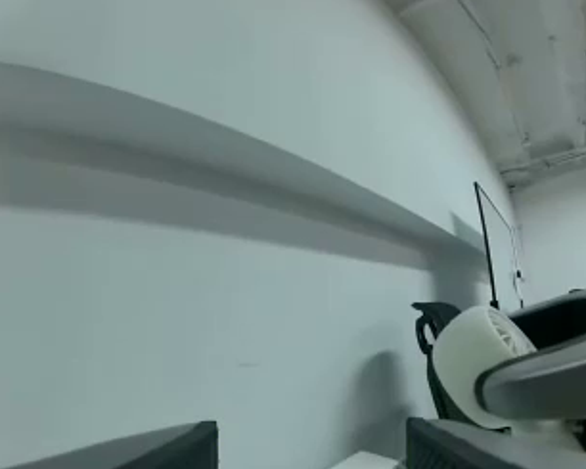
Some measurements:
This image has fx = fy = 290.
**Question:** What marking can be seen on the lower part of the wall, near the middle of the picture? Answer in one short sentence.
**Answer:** There is a faint, short horizontal scuff mark.

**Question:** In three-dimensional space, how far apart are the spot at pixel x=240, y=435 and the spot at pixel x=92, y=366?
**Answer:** ~0.327 metres

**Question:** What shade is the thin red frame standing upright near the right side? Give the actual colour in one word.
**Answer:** Black

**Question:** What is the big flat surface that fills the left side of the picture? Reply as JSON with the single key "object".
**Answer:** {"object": "wall"}

